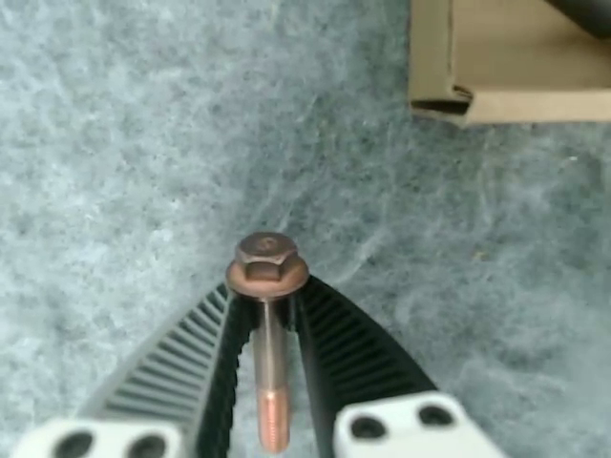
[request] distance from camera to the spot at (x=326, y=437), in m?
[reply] 0.080 metres.
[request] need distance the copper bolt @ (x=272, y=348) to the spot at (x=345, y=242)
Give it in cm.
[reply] 4.2 centimetres.
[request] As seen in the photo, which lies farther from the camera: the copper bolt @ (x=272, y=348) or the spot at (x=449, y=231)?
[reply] The spot at (x=449, y=231).
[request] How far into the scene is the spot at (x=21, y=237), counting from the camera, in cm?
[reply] 14.1 centimetres.
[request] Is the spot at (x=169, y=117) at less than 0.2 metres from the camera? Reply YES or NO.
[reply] YES.
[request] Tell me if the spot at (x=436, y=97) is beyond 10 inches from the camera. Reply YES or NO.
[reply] NO.
